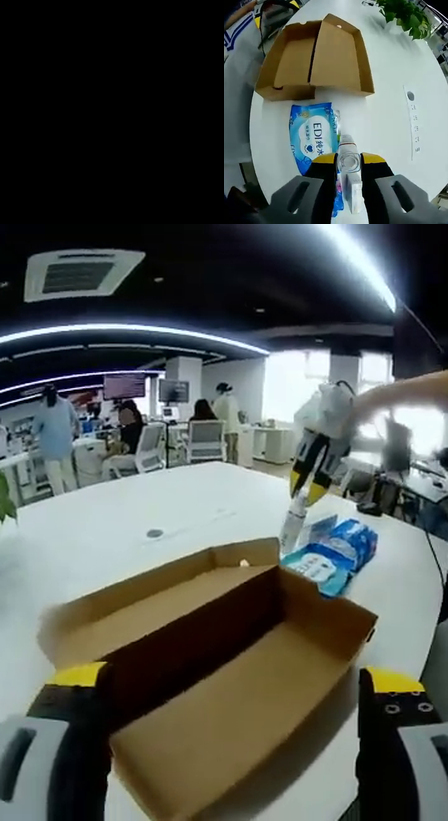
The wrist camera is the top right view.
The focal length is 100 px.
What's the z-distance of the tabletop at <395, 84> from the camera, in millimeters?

301 millimeters from the camera.

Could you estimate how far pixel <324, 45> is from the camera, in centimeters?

Approximately 22.4 centimeters.

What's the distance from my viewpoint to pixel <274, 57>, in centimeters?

I'd estimate 24.5 centimeters.

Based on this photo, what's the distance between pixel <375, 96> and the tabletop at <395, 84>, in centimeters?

That's roughly 10.7 centimeters.

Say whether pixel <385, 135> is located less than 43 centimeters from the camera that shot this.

Yes

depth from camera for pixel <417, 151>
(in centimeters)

The camera is 25.3 centimeters from pixel <417, 151>.

